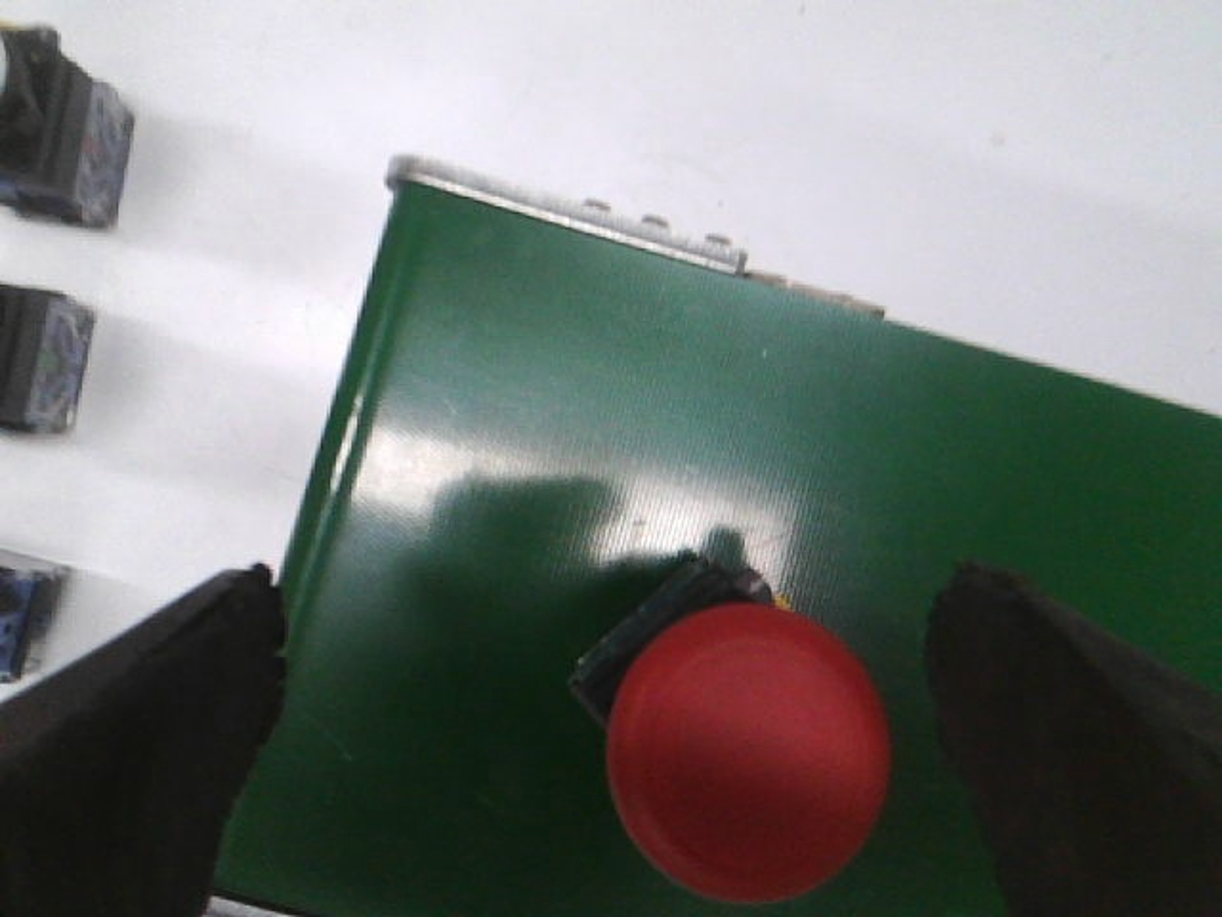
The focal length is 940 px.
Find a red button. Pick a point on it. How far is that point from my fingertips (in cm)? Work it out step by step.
Where the fingertips would meet: at (609, 687), depth ≈ 11.6 cm
Red button: at (749, 744), depth ≈ 12.8 cm
Ahead = object depth - fingertip depth = 12.8 - 11.6 = 1.2 cm
Right of the fingertips ≈ 1.9 cm
Down from the fingertips ≈ 1.1 cm
Total distance = √(ahead² + right² + down²) = √(1.2² + 1.9² + 1.1²) = 2.5 cm
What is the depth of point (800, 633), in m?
0.134
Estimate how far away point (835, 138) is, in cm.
27.7
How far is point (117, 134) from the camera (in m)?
0.257
